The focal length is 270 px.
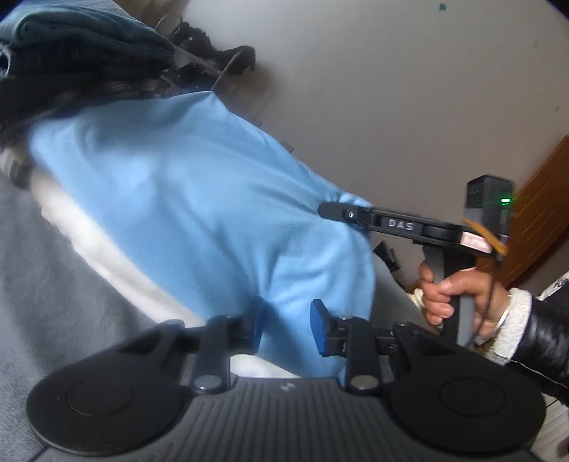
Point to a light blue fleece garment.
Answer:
[198,199]

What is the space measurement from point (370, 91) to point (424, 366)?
4.785 ft

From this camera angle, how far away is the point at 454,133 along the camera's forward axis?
1292mm

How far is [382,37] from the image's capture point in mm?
976

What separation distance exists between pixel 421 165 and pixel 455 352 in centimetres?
167.8

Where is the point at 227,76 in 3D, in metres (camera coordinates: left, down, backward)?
(0.271, -0.747, -0.995)

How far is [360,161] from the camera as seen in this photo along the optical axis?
4.791ft

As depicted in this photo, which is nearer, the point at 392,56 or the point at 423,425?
the point at 423,425

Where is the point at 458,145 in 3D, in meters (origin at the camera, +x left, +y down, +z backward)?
(-1.064, -0.623, -1.340)

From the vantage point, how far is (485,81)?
3.353ft

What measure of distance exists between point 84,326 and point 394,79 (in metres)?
1.526

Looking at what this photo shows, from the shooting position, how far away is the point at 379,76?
112.7cm

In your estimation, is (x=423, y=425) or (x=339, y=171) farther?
(x=339, y=171)

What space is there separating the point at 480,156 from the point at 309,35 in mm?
1303

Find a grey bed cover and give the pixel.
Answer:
(53, 270)

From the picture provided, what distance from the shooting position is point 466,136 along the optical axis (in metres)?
1.288

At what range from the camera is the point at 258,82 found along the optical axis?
3.795 feet

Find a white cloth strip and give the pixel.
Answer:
[106,248]

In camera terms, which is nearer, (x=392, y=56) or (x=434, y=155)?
(x=392, y=56)

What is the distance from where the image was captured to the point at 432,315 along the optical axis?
0.766 feet
